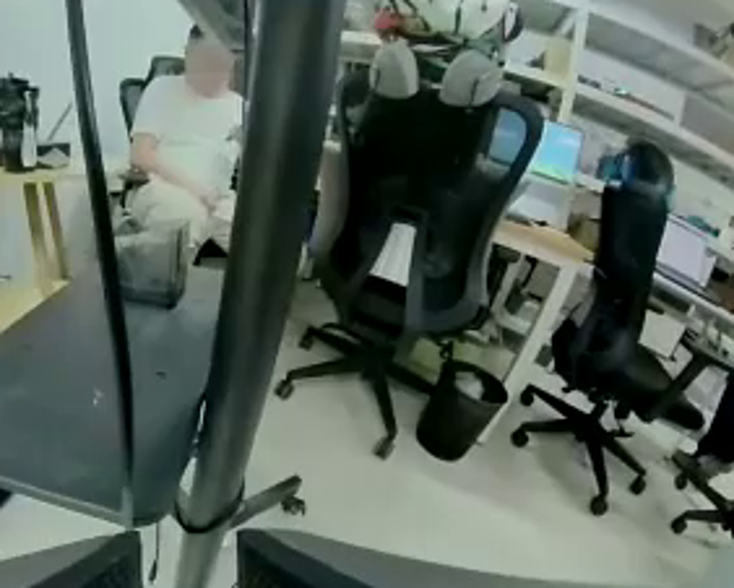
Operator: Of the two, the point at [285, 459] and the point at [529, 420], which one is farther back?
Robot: the point at [529, 420]
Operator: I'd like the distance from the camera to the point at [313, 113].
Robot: 24.0 centimeters
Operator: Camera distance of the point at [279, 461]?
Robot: 107.5 centimeters
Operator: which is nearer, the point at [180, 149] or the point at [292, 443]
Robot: the point at [292, 443]
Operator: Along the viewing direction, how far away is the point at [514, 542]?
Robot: 117.0 centimeters
